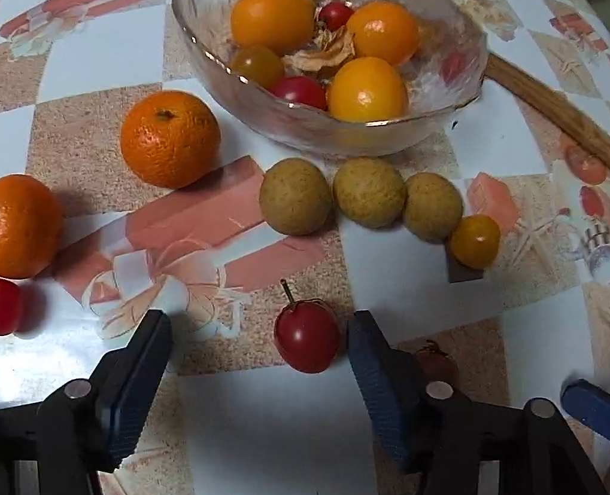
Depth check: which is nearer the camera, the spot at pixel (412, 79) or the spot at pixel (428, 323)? The spot at pixel (428, 323)
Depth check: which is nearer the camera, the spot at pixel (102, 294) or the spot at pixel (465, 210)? The spot at pixel (102, 294)
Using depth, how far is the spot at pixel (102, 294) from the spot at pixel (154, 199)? 4.2 centimetres
